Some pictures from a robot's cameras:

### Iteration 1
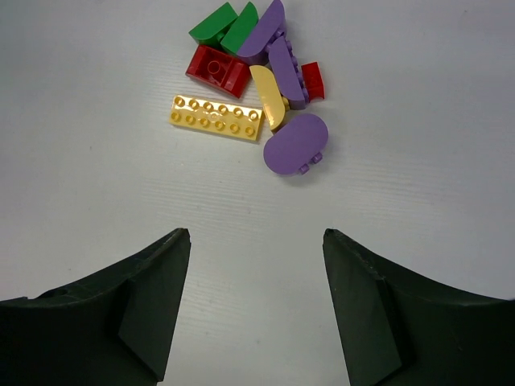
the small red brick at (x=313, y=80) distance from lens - 11.7in

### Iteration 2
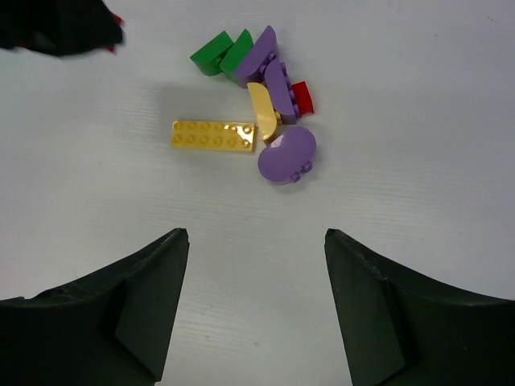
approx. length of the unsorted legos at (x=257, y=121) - 2.3in

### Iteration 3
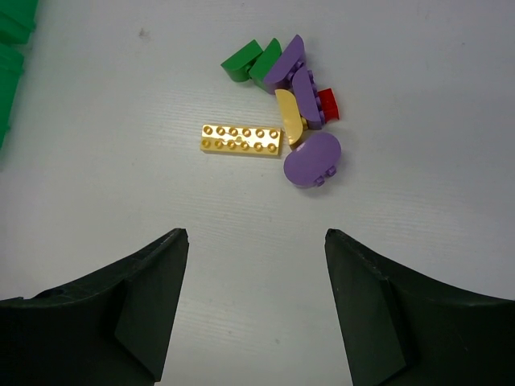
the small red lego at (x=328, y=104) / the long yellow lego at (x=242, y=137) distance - 3.9in
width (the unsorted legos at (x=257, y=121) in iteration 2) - 0.8in
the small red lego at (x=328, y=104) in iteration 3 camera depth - 13.2in
